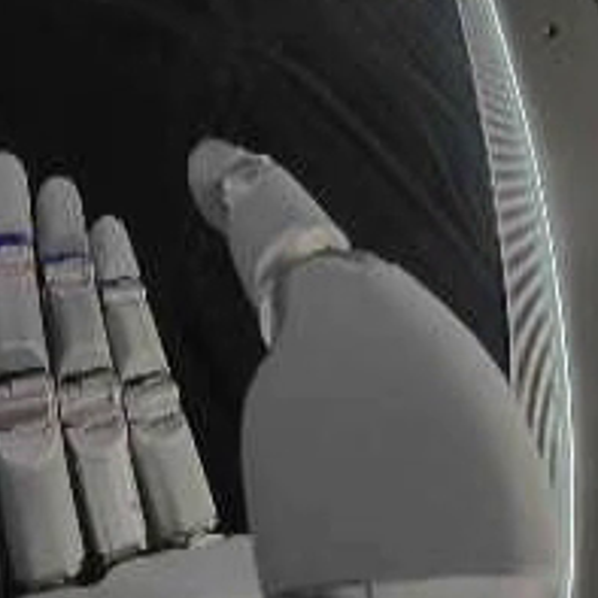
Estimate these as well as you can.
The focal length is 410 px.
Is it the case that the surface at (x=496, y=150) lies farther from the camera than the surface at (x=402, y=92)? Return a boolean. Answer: True
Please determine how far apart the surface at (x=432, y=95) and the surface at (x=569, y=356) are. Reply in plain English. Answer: The Euclidean distance from the surface at (x=432, y=95) to the surface at (x=569, y=356) measures 1.00 meters.
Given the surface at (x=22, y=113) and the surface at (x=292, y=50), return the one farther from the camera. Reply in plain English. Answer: Given the surface at (x=22, y=113) and the surface at (x=292, y=50), the farther one from the lens is the surface at (x=292, y=50).
